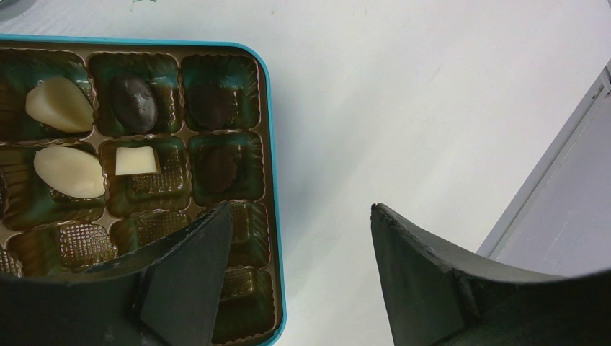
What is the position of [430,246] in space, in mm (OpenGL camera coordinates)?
(37, -21, -91)

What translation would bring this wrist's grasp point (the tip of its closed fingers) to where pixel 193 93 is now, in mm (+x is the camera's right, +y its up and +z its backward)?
(-64, 65, -34)

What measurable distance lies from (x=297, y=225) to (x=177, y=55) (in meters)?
0.15

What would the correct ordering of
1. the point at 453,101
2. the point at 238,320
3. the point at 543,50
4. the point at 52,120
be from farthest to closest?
the point at 543,50 > the point at 453,101 > the point at 238,320 > the point at 52,120

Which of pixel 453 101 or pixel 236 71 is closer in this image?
pixel 236 71

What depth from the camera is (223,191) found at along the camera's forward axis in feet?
0.66

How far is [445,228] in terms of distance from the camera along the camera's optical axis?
12.07 inches

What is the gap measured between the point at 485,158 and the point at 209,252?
305mm

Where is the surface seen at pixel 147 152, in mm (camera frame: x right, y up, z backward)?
(-89, 12, -177)

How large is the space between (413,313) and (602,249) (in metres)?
0.38

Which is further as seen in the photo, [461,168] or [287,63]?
[461,168]

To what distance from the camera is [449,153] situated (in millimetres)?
299

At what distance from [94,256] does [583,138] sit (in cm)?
55.2

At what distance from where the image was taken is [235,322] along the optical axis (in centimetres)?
20.5

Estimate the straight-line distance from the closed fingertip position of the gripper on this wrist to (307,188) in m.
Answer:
0.10

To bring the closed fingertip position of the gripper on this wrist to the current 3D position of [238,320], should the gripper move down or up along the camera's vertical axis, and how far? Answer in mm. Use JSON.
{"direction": "down", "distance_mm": 80}

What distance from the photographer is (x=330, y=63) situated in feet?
0.81

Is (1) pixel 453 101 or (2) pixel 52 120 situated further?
(1) pixel 453 101

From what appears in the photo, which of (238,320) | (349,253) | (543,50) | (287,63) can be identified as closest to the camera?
(238,320)

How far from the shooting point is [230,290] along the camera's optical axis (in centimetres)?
22.1

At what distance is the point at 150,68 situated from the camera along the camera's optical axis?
0.17 meters

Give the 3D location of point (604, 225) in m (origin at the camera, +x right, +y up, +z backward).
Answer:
(0.335, -0.057, -0.345)

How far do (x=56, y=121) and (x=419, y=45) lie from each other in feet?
0.90

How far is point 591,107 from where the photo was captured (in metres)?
0.41

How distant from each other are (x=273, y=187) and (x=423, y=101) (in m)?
0.18

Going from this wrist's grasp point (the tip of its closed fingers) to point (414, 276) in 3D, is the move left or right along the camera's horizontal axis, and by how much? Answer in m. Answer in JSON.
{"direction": "right", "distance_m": 0.034}

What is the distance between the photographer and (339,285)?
0.27 metres
